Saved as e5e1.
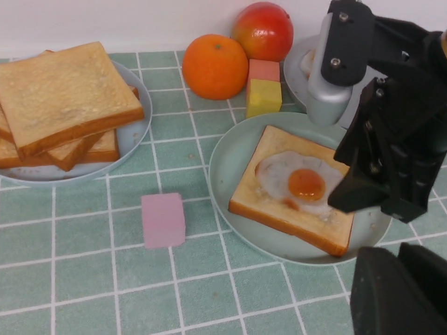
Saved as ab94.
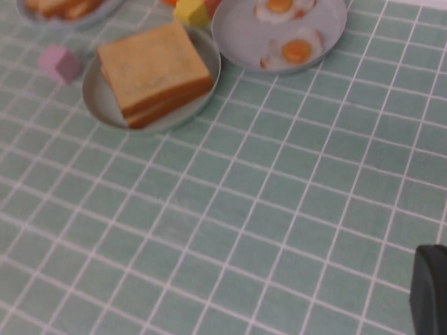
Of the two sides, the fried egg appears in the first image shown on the right.
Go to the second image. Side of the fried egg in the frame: right.
